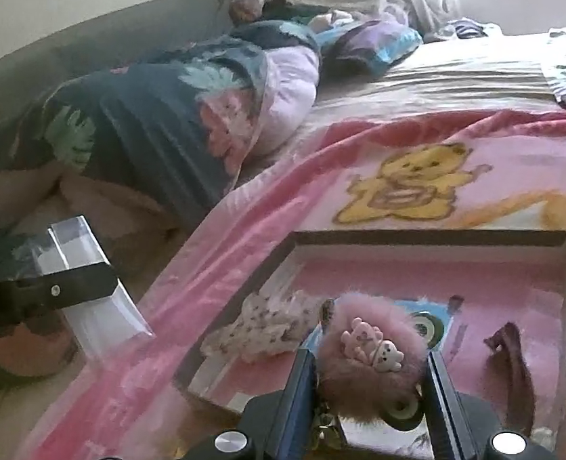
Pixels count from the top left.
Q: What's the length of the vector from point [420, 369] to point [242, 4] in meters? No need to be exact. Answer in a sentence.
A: Between point [420, 369] and point [242, 4], the distance is 2.23 m.
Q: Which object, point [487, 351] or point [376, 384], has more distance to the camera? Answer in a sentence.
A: Of point [487, 351] and point [376, 384], the one sitting further away is point [487, 351].
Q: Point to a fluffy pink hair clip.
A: [369, 358]
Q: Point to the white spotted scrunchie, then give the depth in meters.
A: [265, 326], 0.36 m
